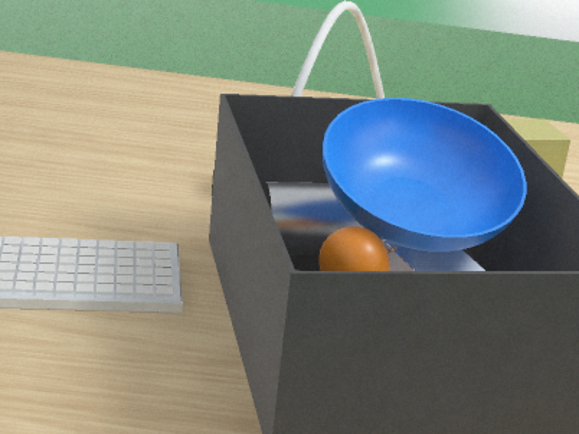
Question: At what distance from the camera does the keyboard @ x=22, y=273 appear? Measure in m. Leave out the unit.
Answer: 1.148

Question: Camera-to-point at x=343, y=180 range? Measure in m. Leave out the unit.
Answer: 1.129

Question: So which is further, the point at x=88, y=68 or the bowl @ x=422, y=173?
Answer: point at x=88, y=68

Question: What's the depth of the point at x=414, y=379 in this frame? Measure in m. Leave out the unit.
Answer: 0.934

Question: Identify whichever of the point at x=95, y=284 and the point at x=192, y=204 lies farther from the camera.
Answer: point at x=192, y=204

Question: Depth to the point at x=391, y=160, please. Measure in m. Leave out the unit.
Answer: 1.176

